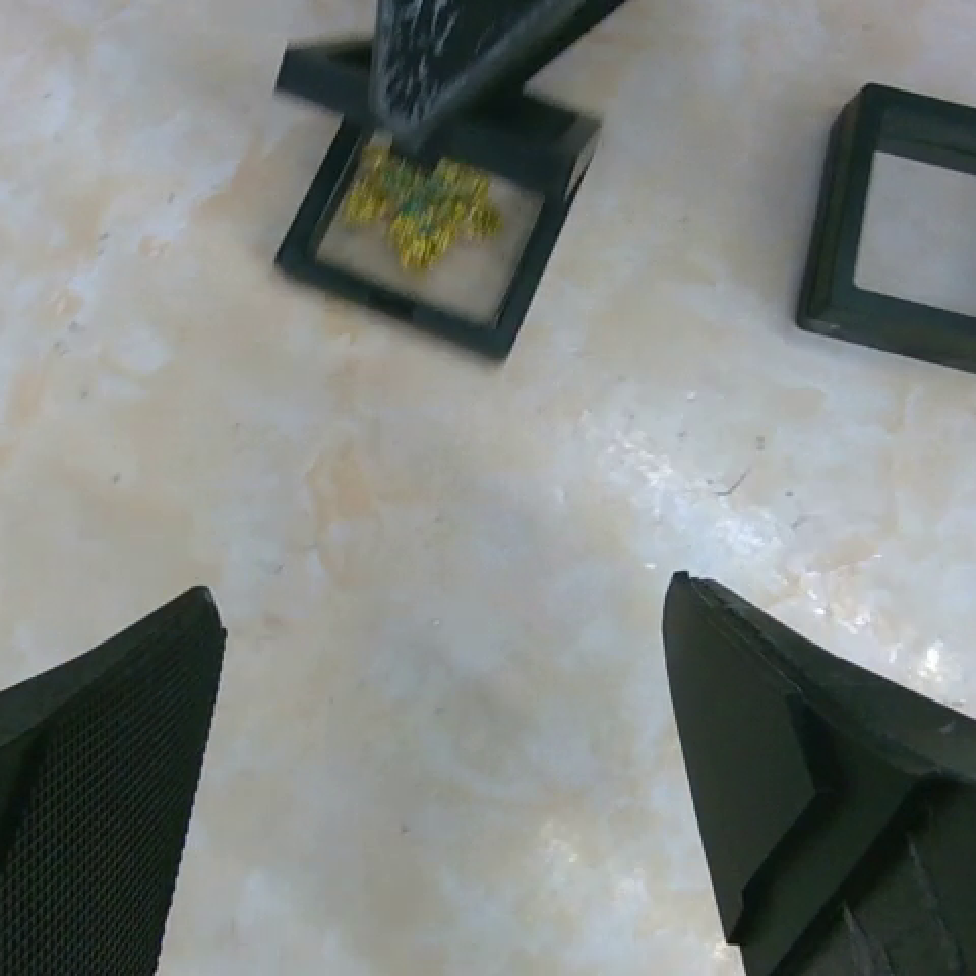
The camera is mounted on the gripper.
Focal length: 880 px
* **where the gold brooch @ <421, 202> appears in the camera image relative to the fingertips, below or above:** Above.
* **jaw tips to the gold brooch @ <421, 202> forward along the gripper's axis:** 0.14m.
